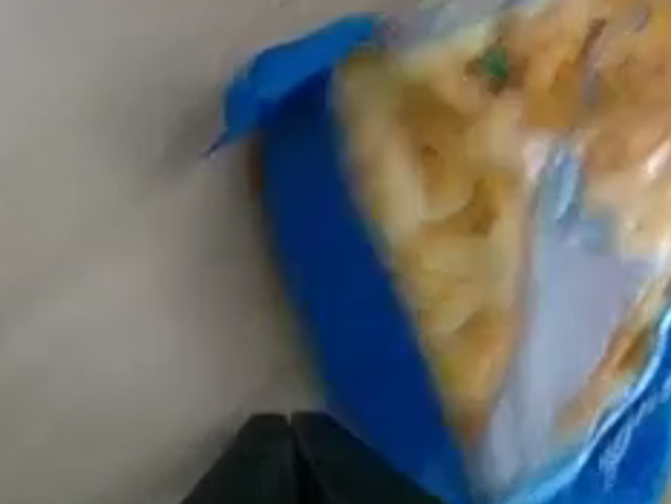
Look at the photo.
the depth at the spot at (614, 59)?

It's roughly 10.8 centimetres from the lens.

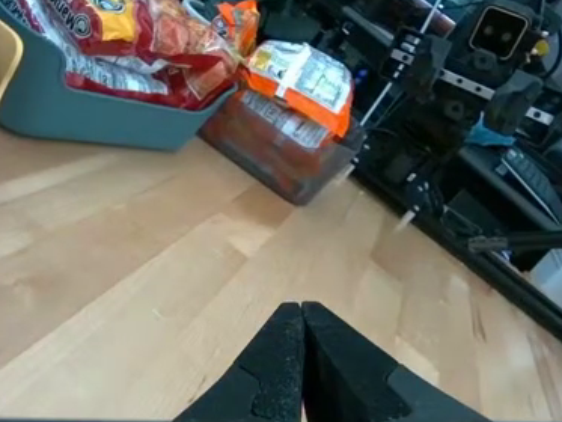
the depth at the spot at (210, 177)?

It's roughly 45.7 centimetres from the lens.

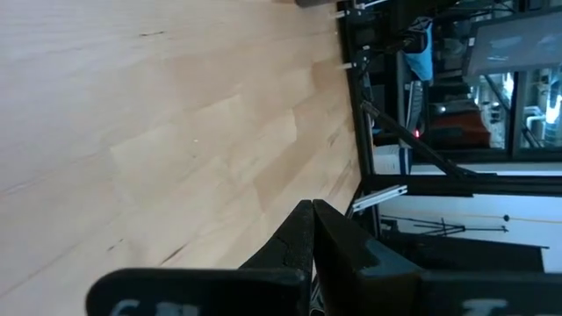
the depth at the spot at (480, 48)?

It's roughly 101.5 centimetres from the lens.

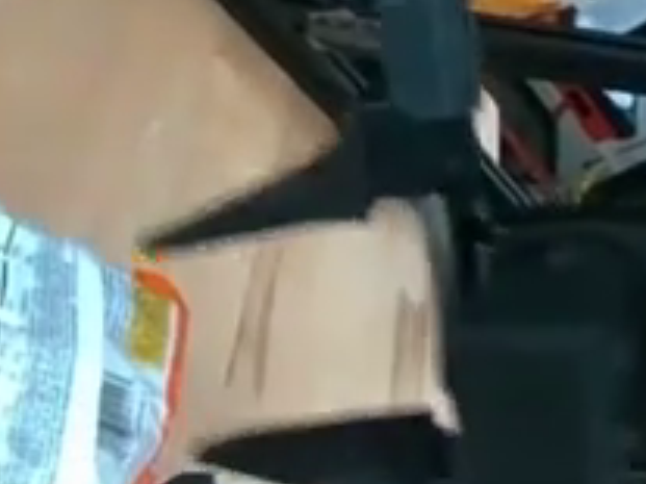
the depth at the spot at (117, 438)?

It's roughly 27.9 centimetres from the lens.

